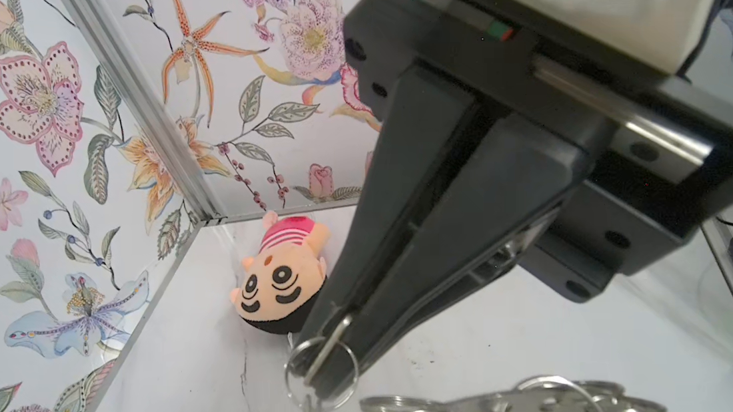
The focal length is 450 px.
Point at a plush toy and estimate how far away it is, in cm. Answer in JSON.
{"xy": [274, 297], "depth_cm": 51.3}
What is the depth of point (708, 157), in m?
0.098
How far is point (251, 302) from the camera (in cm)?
52.9
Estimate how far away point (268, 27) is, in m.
0.645
